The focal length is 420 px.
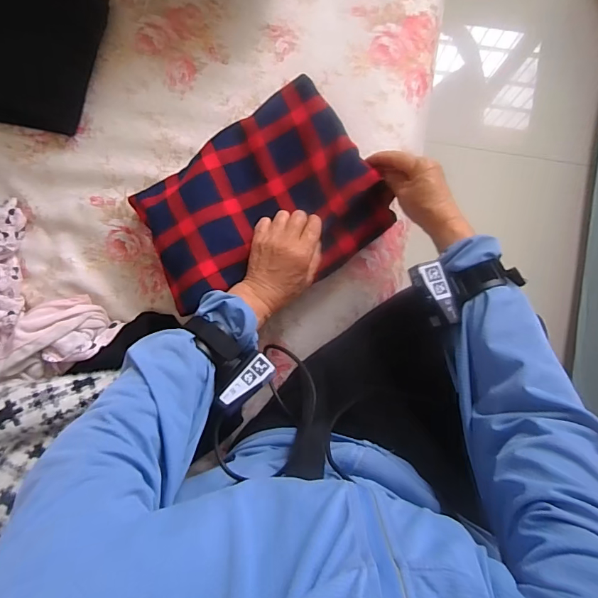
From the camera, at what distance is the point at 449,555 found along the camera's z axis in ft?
0.73

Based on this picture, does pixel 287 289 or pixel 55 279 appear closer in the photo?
pixel 287 289

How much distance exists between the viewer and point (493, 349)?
388mm

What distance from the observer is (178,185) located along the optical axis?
518 mm

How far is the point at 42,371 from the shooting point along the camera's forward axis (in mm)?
543

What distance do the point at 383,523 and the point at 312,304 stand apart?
34.8 centimetres

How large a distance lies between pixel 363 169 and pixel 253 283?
194 mm

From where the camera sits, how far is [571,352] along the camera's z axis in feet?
3.17

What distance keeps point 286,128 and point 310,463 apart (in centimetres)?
37.7

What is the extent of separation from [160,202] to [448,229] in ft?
1.12

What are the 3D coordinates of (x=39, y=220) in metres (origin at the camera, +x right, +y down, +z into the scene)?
(-0.363, -0.110, 0.584)

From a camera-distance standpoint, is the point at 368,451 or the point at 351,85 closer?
the point at 368,451

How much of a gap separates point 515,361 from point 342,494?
19.6 centimetres

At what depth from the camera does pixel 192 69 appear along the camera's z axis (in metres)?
0.60

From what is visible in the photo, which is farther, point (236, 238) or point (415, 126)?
point (415, 126)

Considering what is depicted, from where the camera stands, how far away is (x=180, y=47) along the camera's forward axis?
1.970 ft

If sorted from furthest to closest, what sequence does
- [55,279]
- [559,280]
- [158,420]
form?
[559,280]
[55,279]
[158,420]

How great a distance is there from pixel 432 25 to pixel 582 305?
71.0 centimetres

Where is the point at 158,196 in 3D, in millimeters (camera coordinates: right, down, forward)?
(-175, -128, 520)

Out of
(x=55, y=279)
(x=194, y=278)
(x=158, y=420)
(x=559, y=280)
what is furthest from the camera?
(x=559, y=280)

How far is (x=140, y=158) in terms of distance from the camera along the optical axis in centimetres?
58.8

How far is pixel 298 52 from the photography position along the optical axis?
0.59m

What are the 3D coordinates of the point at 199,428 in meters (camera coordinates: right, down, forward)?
(-0.096, 0.126, 0.407)
